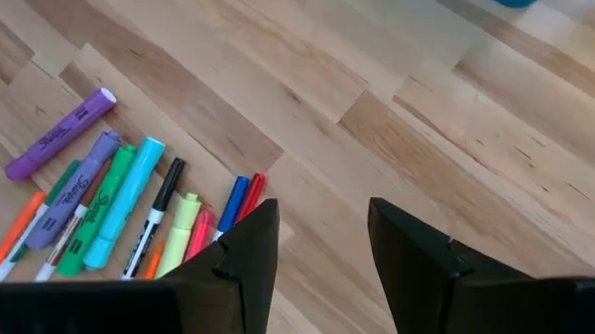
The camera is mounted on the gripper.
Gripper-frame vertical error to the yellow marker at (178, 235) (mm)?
98 millimetres down
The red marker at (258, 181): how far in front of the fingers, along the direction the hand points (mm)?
146 millimetres
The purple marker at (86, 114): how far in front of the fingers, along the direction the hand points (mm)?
193 millimetres
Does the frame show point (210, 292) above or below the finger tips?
below
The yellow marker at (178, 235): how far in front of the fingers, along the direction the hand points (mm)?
128 millimetres
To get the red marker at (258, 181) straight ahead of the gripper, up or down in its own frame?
down
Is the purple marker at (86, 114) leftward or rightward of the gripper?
left
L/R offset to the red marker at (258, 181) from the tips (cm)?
4.1 centimetres to the left
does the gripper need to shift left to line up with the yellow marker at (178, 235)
yep
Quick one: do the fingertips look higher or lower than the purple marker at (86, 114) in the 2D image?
lower
